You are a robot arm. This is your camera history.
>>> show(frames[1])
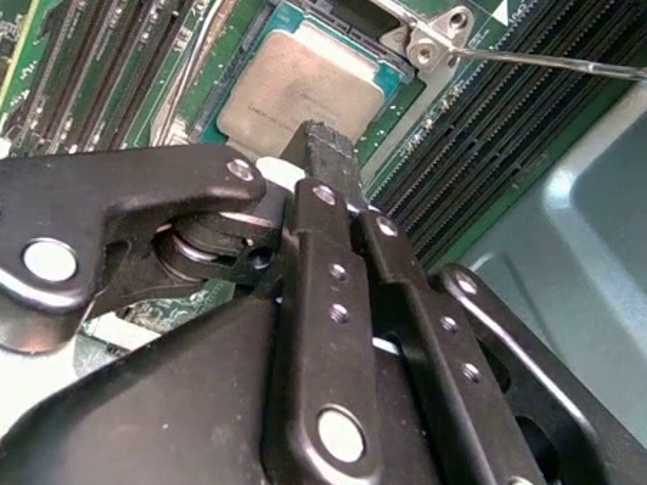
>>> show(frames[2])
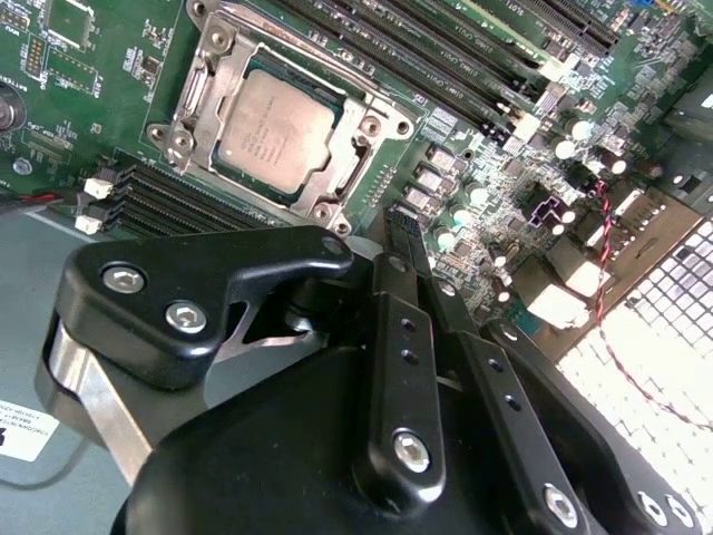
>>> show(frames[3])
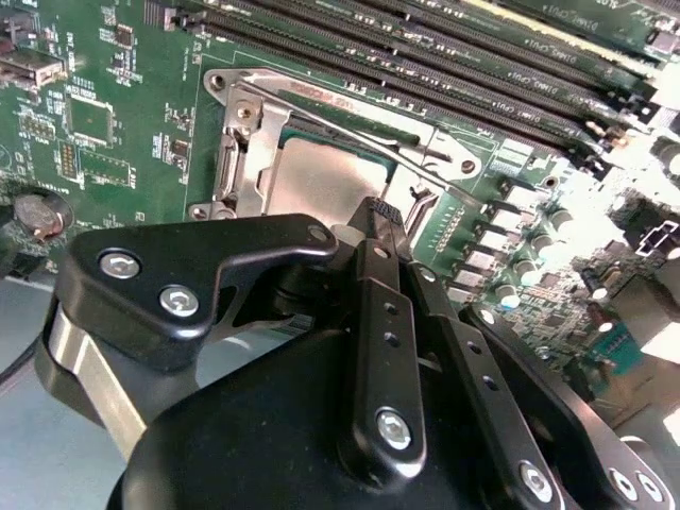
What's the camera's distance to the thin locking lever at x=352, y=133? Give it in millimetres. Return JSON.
{"result_mm": 148}

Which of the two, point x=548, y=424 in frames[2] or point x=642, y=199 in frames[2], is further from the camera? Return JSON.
{"result": "point x=642, y=199 in frames[2]"}

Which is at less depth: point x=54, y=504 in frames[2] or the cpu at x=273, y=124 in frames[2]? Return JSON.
{"result": "point x=54, y=504 in frames[2]"}

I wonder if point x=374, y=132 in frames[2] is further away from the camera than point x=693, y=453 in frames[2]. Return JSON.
{"result": true}

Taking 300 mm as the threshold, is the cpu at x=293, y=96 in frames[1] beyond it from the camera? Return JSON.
{"result": false}

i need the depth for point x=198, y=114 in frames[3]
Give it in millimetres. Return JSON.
{"result_mm": 152}

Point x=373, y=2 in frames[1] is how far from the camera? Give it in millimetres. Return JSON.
{"result_mm": 163}

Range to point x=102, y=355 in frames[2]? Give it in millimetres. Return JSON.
{"result_mm": 71}

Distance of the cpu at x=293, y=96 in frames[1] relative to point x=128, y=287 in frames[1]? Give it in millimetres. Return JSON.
{"result_mm": 93}

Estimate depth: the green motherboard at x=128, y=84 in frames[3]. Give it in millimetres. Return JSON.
{"result_mm": 148}

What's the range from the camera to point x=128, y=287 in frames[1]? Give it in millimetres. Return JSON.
{"result_mm": 103}

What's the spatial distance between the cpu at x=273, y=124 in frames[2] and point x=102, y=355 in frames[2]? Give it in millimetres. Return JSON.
{"result_mm": 136}

